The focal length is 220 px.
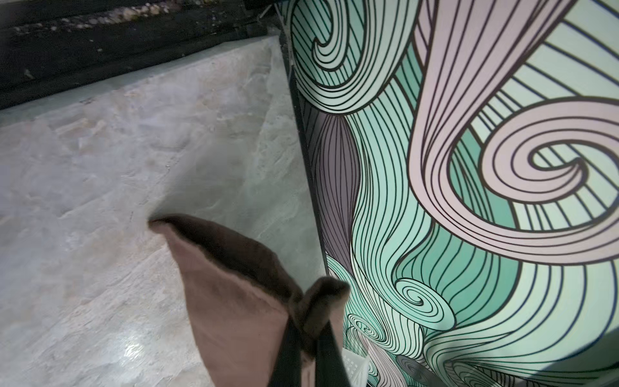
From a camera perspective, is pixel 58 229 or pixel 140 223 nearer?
pixel 58 229

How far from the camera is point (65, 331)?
17.6 centimetres

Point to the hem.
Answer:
(321, 294)

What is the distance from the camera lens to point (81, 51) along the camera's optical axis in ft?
0.553

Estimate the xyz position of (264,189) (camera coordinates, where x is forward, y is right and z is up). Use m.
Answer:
(0.286, -0.054, 0.011)

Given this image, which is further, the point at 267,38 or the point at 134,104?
the point at 267,38

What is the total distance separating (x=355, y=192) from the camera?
1.119 ft

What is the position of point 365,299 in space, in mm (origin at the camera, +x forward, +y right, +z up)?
(532, 148, -230)

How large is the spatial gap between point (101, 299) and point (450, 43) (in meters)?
0.352

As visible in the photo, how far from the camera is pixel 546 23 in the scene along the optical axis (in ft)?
0.449

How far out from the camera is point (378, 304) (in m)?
0.504

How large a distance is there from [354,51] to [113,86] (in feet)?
0.691

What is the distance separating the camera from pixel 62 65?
16.3cm

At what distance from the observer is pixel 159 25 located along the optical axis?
197 millimetres

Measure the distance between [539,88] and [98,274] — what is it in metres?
0.365

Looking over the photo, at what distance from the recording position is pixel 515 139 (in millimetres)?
178

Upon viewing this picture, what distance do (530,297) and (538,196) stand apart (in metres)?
0.134

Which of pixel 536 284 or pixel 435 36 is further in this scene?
pixel 536 284
